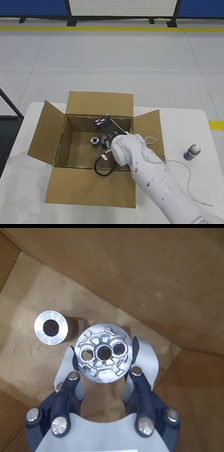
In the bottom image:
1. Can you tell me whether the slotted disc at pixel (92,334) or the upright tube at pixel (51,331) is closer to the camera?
The slotted disc.
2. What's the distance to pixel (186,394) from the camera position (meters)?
0.13 meters.
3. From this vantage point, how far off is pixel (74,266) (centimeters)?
11 centimeters.
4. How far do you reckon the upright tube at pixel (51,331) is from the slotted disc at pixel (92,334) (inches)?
2 inches.
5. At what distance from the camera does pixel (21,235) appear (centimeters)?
10 centimeters.
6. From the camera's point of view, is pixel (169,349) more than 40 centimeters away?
Nope.
